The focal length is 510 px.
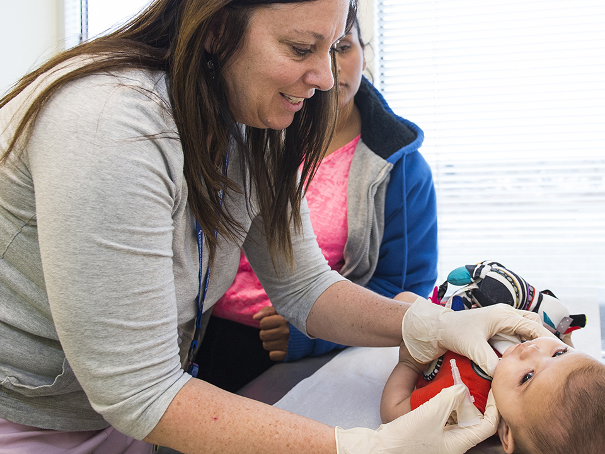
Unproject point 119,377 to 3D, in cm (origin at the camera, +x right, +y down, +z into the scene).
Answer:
(-25, 21, 71)

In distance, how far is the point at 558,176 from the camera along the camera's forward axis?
259 cm

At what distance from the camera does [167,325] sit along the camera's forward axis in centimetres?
75

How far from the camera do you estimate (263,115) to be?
927mm

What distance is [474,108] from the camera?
269cm

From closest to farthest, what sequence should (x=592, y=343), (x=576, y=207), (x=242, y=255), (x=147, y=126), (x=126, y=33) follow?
(x=147, y=126), (x=126, y=33), (x=592, y=343), (x=242, y=255), (x=576, y=207)

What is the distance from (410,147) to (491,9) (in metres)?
1.39

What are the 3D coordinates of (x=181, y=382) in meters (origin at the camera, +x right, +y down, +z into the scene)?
(-0.18, 0.23, 0.77)

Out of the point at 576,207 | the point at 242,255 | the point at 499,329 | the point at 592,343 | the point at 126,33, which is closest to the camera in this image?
the point at 126,33

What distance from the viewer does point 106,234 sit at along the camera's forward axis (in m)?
0.67

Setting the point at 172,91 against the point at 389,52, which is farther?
the point at 389,52

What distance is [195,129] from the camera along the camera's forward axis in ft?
2.66

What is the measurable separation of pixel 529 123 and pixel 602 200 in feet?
1.74

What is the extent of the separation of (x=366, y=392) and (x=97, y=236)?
0.82m

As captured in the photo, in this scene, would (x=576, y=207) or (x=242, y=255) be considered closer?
(x=242, y=255)

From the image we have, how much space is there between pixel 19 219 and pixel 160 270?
0.76 ft

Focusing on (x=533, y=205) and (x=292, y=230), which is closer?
(x=292, y=230)

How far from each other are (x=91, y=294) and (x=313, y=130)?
59 cm

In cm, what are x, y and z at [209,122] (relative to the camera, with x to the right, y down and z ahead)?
(-15, -17, 86)

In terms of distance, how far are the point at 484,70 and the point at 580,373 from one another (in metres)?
2.08

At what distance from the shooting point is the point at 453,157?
2752 millimetres

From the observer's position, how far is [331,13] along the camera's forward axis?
84 centimetres

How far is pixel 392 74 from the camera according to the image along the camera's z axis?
2.82m
